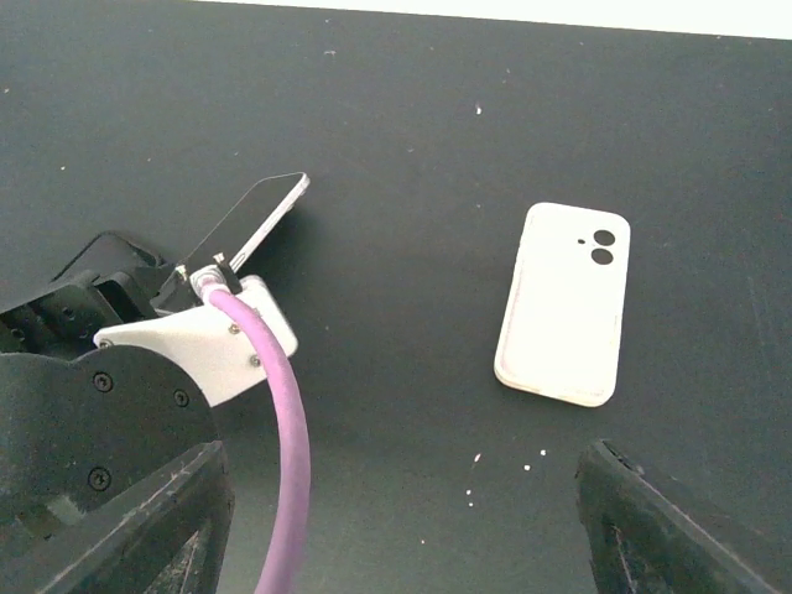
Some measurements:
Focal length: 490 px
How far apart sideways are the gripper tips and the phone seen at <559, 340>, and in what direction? Right by 10.8 cm
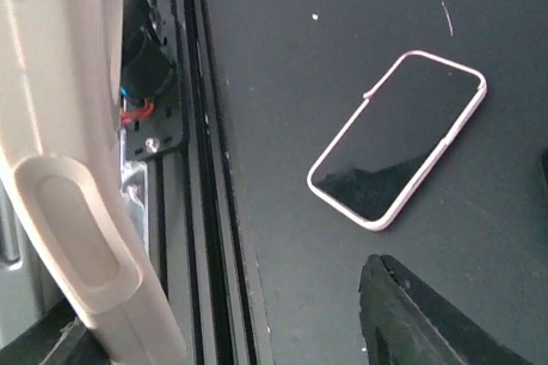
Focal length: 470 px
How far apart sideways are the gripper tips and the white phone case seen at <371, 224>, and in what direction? Right by 9.0 cm
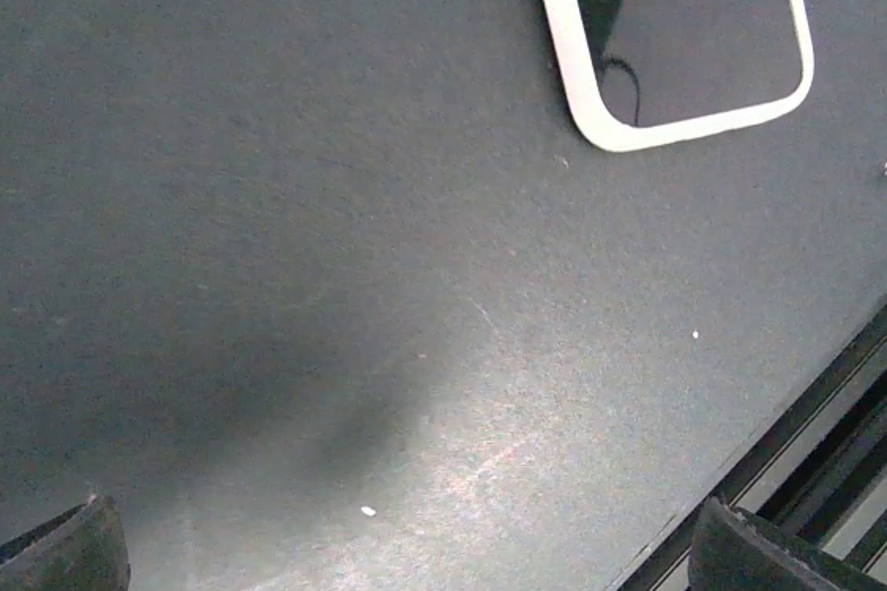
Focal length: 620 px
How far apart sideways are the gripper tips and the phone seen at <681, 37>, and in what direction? Right by 7.6 cm
